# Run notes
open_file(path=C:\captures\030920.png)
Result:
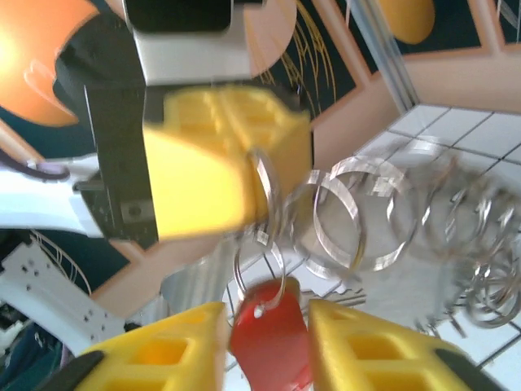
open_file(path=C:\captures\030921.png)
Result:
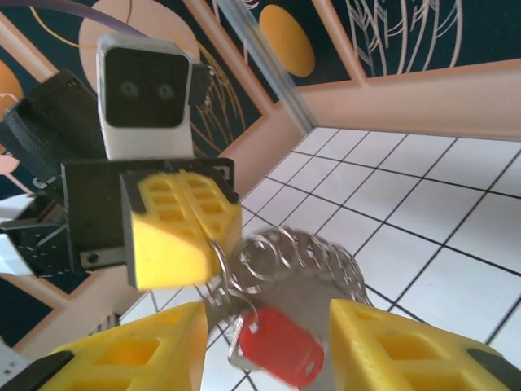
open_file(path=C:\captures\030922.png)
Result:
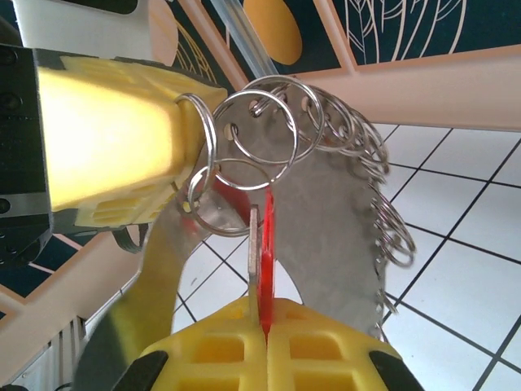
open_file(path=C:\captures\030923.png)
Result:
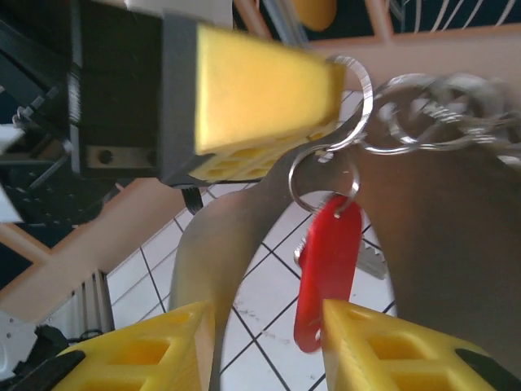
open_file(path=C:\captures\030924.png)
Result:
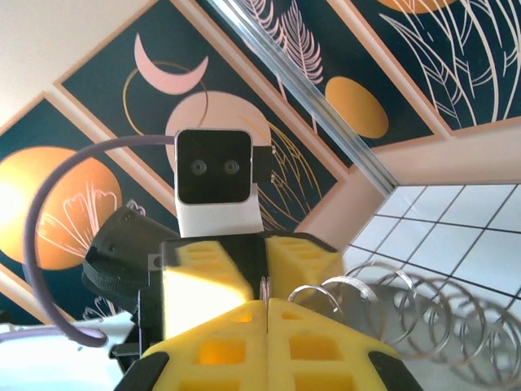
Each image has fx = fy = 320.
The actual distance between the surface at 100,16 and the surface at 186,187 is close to 27.8 inches.
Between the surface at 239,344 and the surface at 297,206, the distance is 29.9 inches.
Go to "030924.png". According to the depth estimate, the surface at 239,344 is 2.7 inches from the camera.
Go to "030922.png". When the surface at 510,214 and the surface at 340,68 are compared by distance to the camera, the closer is the surface at 510,214.
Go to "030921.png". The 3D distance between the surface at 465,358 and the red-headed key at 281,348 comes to 3.0 inches.
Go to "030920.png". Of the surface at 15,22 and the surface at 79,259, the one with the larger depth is the surface at 79,259.
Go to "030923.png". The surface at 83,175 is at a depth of 5.1 inches.
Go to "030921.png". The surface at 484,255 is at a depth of 14.6 inches.
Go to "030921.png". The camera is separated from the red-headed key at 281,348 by 4.8 inches.
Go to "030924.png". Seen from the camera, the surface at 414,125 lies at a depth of 25.2 inches.
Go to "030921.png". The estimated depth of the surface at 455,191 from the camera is 18.1 inches.
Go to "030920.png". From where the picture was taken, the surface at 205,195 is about 3.2 inches away.
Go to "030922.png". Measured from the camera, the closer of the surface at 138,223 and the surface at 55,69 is the surface at 55,69.
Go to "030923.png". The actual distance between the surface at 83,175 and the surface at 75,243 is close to 27.2 inches.
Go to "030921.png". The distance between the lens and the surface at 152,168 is 7.1 inches.
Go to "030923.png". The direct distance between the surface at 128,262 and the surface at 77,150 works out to 25.7 inches.
